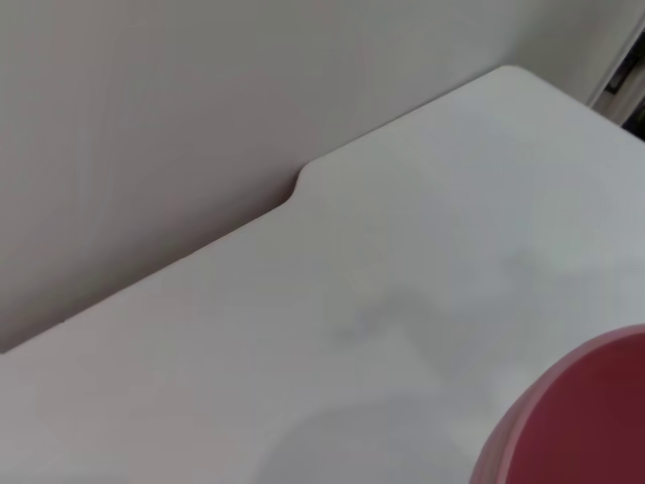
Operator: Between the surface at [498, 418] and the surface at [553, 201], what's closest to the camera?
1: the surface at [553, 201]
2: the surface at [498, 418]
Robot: 2
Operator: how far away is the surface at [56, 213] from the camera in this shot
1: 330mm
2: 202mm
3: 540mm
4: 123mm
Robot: 1
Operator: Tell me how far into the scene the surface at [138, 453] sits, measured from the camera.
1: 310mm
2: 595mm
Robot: 1
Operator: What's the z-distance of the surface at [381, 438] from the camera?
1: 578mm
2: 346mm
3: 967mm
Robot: 2
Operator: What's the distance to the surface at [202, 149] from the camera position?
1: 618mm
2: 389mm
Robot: 2
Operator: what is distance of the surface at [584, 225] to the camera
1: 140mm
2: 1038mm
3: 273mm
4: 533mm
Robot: 4
